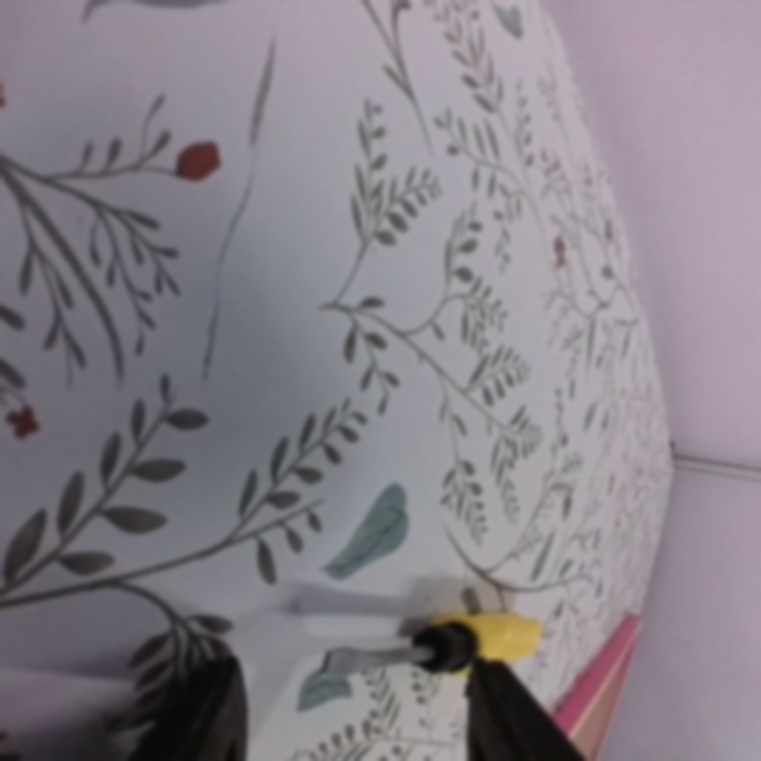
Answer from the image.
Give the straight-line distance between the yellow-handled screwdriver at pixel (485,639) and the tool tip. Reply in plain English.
Looks like 3.2 in.
